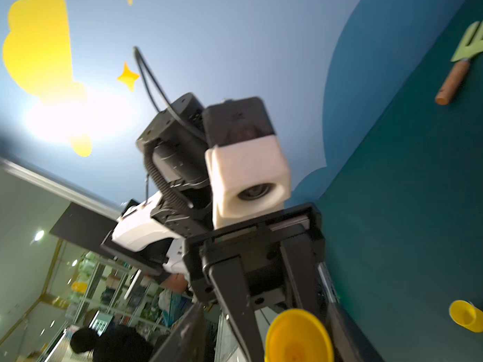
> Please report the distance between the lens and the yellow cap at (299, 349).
8.0 cm
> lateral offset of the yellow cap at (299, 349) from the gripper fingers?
0.9 cm to the right
